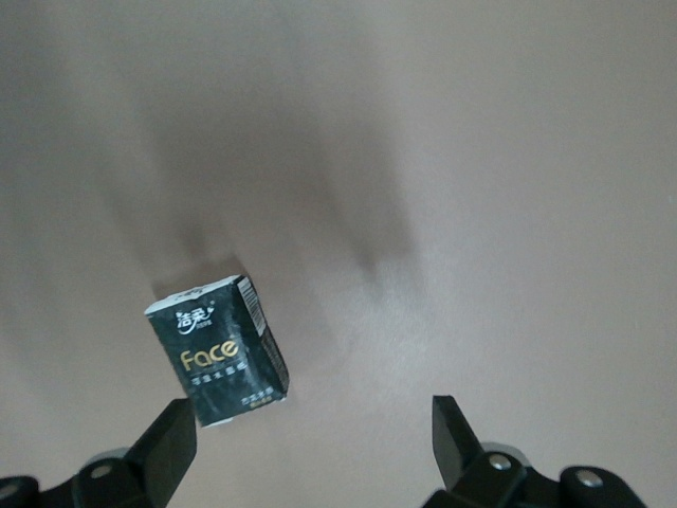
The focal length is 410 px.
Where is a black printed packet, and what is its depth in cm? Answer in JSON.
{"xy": [213, 330], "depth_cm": 21.1}
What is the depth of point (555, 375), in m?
0.250
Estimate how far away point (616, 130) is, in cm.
22.6
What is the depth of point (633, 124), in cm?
22.6
